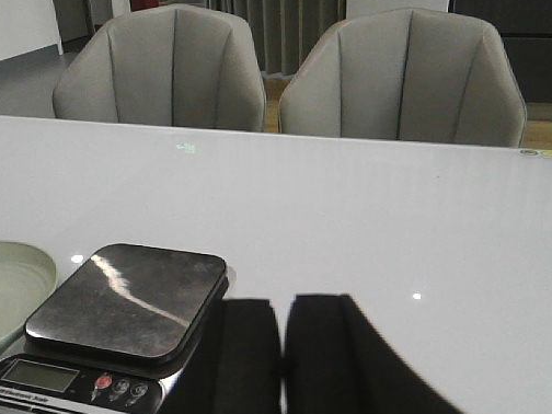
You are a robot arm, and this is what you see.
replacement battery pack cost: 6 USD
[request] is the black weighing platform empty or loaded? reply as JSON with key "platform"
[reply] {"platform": "empty"}
[request] How far off is the point at (65, 79) from the scale located at (114, 323)? No need to be exact.
[reply] It's about 36 inches.
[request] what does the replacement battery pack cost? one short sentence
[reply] The replacement battery pack costs 6 USD.
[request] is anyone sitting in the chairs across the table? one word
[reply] No
[request] How far into the scene is the point at (515, 157), counting from the camera? No need to be exact.
[reply] Looks like 33 inches.
[request] Is the scale located at (114, 323) less than 24 inches away from where the picture was taken? (yes/no)
[reply] yes
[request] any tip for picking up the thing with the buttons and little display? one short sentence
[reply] Lift it by its base and keep it level, without pressing on the top plate or buttons.
[request] How far apart, point to point, are the point at (515, 157) and the point at (50, 249)? No need to be exact.
[reply] roughly 26 inches
